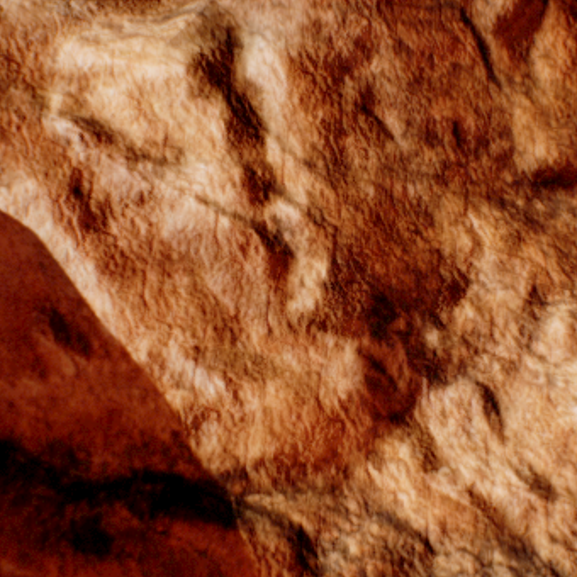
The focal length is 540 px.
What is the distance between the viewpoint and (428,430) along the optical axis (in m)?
4.84

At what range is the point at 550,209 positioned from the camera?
5.12 metres

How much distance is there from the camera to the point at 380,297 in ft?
15.1

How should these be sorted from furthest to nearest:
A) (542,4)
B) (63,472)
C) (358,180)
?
(542,4)
(358,180)
(63,472)

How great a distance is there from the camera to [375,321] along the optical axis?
461 cm

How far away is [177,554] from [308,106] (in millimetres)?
3658

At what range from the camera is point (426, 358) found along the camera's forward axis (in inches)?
191

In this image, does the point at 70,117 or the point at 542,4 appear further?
the point at 542,4

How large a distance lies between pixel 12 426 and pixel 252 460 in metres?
1.82

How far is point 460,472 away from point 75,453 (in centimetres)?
322

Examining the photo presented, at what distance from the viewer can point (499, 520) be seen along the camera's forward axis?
4.72 metres

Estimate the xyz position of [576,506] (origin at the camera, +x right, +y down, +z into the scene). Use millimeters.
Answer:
(2597, 1959, 4764)

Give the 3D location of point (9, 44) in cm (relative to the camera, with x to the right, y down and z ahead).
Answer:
(-221, -194, 443)

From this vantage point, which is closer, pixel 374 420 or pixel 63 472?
pixel 63 472

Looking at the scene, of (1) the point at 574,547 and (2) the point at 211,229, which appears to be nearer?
(2) the point at 211,229

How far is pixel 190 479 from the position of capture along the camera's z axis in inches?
167

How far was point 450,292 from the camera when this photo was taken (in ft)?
15.9

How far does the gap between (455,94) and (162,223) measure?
288 cm

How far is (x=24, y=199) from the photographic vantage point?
432 centimetres

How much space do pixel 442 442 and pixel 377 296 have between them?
4.84 feet

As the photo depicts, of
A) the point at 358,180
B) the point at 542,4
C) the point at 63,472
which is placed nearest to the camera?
the point at 63,472

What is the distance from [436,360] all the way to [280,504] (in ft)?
6.04

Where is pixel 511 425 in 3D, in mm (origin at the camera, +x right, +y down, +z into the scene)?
(2045, 1243, 4855)
